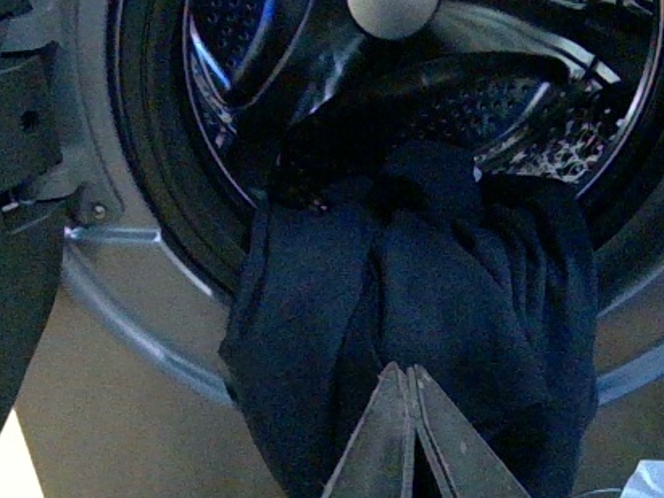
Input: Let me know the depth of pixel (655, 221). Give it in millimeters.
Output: about 430 mm
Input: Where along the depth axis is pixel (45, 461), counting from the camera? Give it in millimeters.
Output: about 536 mm
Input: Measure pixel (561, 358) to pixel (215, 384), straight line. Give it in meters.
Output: about 0.250 m
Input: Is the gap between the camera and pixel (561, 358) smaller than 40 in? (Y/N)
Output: Y
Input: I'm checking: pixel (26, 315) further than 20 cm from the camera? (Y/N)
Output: Y
